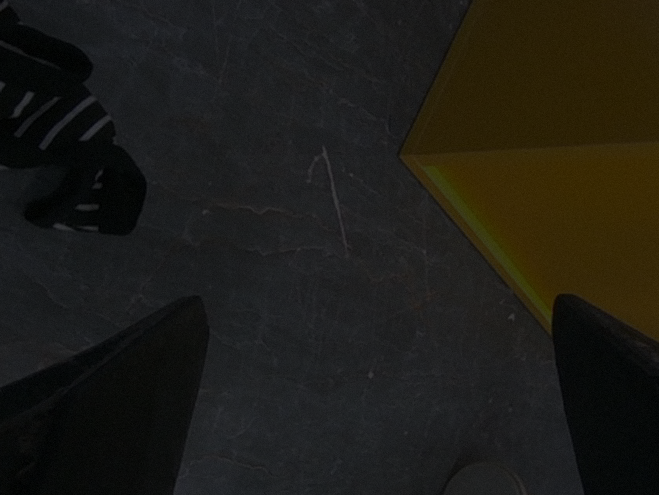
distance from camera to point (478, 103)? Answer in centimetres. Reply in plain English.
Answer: Point (478, 103) sits 38.0 centimetres from the camera.
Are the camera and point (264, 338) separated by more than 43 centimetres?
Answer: No.
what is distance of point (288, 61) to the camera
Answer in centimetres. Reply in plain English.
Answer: Point (288, 61) sits 33.5 centimetres from the camera.
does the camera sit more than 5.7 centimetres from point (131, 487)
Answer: Yes.
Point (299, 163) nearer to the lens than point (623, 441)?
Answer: No.
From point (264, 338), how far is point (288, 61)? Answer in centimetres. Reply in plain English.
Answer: The distance of point (264, 338) from point (288, 61) is about 15.1 centimetres.
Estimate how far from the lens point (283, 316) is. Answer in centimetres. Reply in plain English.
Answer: The camera's distance to point (283, 316) comes out to 34.4 centimetres.
